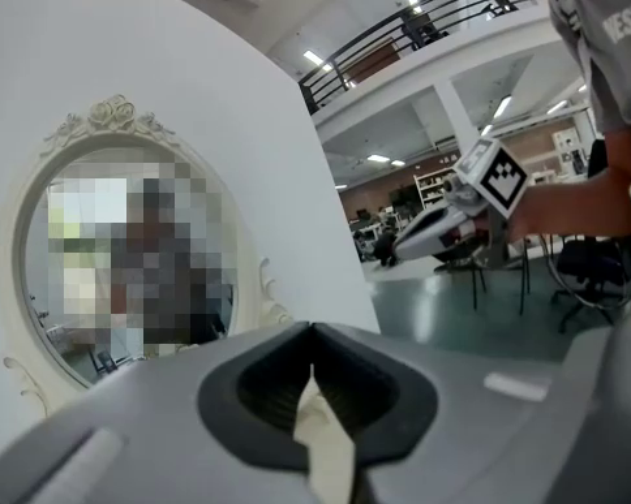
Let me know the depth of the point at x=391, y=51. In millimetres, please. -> 1923 mm
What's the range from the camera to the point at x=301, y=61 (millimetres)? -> 3552 mm
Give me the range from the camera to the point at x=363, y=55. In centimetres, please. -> 214.3 cm
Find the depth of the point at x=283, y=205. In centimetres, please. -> 65.0 cm
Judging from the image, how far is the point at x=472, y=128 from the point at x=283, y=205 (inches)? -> 100.6 in
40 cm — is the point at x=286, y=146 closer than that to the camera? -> No
